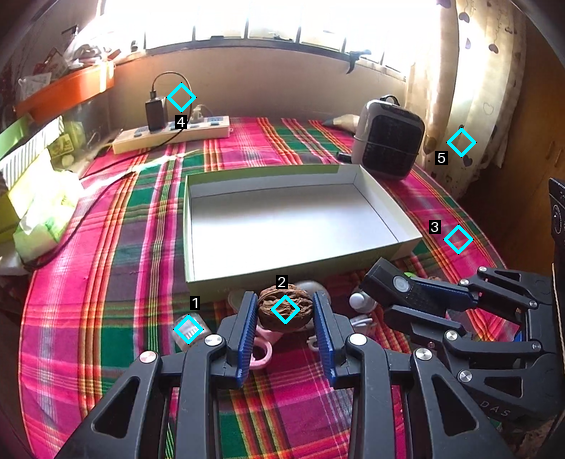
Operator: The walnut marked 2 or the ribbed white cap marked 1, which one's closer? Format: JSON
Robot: {"result": "walnut"}
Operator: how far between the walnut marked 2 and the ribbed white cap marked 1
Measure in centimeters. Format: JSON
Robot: {"result_cm": 7.6}
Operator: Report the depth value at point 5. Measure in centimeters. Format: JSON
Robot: {"result_cm": 62.0}
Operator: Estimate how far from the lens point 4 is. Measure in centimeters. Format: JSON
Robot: {"result_cm": 47.1}
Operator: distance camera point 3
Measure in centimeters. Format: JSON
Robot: {"result_cm": 28.0}
